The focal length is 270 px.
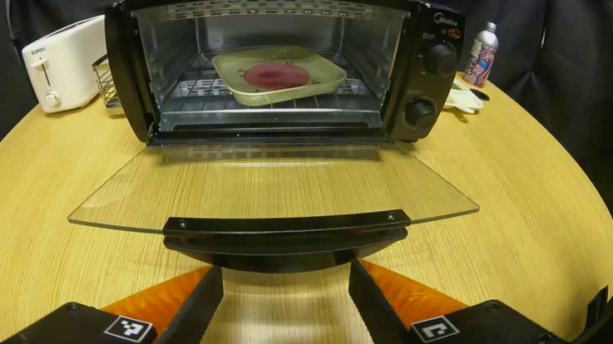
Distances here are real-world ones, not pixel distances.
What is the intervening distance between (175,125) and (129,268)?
16.7 centimetres

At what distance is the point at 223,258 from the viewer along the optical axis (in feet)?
0.413

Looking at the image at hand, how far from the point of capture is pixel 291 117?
10.68 inches

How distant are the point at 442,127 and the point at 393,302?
347 mm

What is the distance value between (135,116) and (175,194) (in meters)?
0.097

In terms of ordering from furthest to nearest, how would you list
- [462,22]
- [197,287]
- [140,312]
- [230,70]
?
[230,70] → [462,22] → [197,287] → [140,312]

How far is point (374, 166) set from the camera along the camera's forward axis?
0.932 ft

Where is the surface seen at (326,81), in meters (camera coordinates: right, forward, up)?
(0.023, 0.276, 0.113)

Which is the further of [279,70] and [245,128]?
[279,70]

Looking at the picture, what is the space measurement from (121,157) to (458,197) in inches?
15.09

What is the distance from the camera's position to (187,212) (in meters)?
0.215

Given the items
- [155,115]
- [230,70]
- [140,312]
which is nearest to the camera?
[140,312]

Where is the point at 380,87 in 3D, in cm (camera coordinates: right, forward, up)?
(7.9, 25.7, 9.9)

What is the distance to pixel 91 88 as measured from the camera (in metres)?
0.315

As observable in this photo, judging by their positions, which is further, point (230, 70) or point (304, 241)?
point (230, 70)

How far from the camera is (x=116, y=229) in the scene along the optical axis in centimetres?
18.9

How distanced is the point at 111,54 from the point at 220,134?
0.145m

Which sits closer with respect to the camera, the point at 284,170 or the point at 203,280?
the point at 203,280

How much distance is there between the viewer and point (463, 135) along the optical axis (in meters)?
0.361

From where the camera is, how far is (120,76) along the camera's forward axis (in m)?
0.183

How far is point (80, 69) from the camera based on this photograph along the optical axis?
0.271m

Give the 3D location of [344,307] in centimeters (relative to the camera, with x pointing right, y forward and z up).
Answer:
(3.0, 17.3, -11.5)

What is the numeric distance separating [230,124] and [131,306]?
21.4cm
